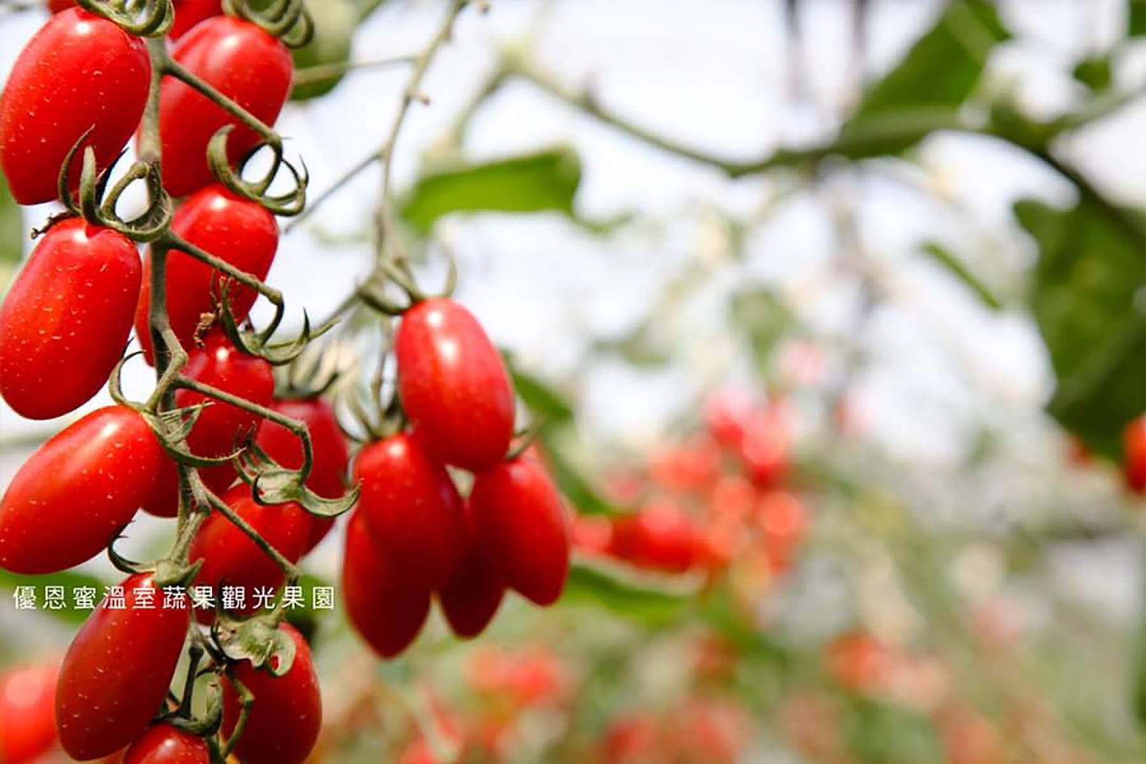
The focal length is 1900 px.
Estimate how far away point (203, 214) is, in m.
0.38
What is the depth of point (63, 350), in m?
0.37
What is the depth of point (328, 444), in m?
0.42
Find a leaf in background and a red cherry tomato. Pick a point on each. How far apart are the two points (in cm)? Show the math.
Leaf in background: at (496, 187), depth ≈ 59.3 cm
Red cherry tomato: at (217, 416), depth ≈ 37.6 cm
Gap across the image ≈ 8.2 cm
Depth gap = 59.3 - 37.6 = 21.7 cm
Total distance = √(gap across the image² + depth gap²) = √(8.2² + 21.7²) = 23.2 cm
